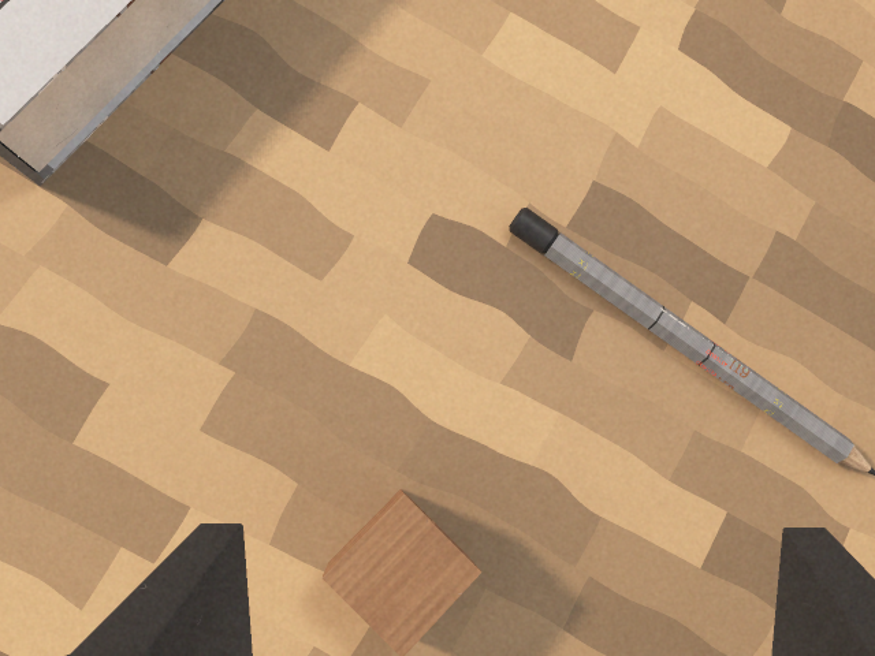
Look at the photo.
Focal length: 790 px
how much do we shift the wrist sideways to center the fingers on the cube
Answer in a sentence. My estimate is 2.4 cm to the left.
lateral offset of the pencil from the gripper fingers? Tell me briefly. Around 4.5 cm to the right.
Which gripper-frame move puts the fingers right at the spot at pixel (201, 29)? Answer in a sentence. Shift 8.1 cm to the left, 9.1 cm up and 11.7 cm forward.
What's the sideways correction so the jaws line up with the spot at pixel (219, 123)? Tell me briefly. 7.5 cm to the left, approximately.
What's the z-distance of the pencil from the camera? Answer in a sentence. I'd estimate 20.7 cm.
